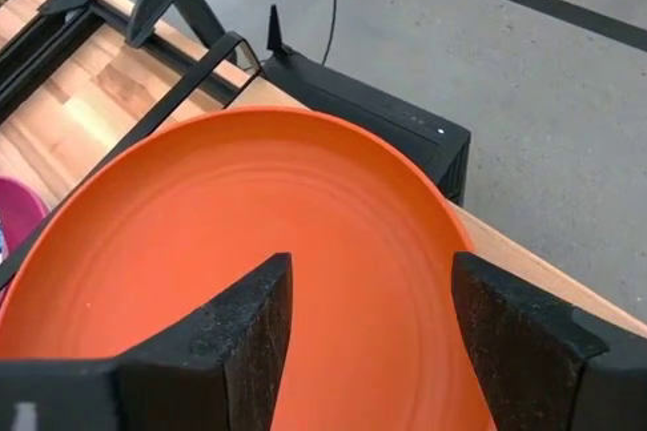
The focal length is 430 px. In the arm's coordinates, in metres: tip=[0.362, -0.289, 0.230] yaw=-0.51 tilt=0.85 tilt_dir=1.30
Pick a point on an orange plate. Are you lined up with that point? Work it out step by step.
Orange plate: pixel (257, 182)
Spot straight below the gripper: (407, 316)
Gap right in the picture ≈ -0.065 m
Gap up in the picture ≈ 0.063 m
Picture right, in the arm's axes = (cos(yaw), sin(yaw)) = (cos(-0.51), sin(-0.51)) = (0.873, -0.488)
Picture up, in the arm's axes = (-sin(yaw), cos(yaw)) = (0.488, 0.873)
Move = gap right × picture right + gap up × picture up = -0.065 × (0.873, -0.488) + 0.063 × (0.488, 0.873) = (-0.026, 0.087) m
Target = tip + move = (0.362, -0.289) + (-0.026, 0.087) = (0.336, -0.202) m
Length of the move = √((-0.026)² + 0.087²) = 0.091 m
Lined up (within 0.02 m)? 0.091 ≥ 0.02, so no
